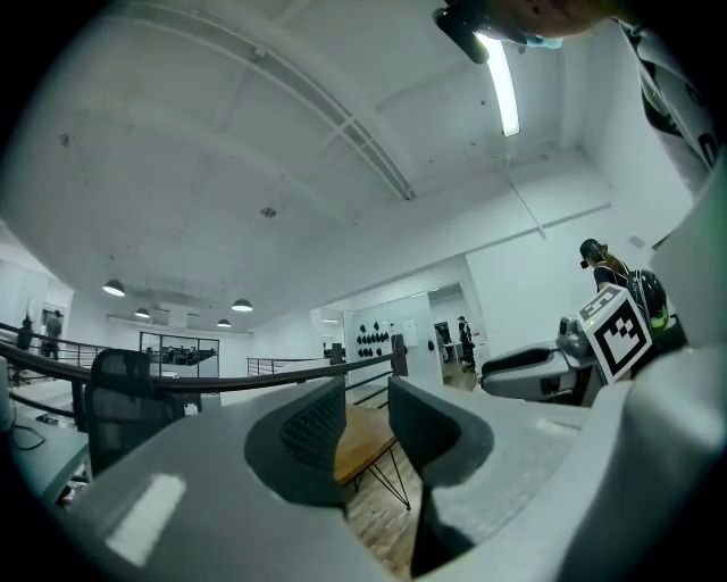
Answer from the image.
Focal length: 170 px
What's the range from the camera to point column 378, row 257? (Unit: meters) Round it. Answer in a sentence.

The camera is separated from point column 378, row 257 by 2.91 m.

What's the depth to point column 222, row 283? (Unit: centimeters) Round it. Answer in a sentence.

The depth of point column 222, row 283 is 397 cm.

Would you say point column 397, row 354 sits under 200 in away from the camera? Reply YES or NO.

YES

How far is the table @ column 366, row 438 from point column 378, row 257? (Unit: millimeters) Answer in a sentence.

The Euclidean distance from the table @ column 366, row 438 to point column 378, row 257 measures 2610 mm.

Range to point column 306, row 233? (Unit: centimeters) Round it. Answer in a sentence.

The range from the camera to point column 306, row 233 is 347 cm.

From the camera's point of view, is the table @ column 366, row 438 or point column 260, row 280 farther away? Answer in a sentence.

Of point column 260, row 280 and the table @ column 366, row 438, the one sitting further away is point column 260, row 280.

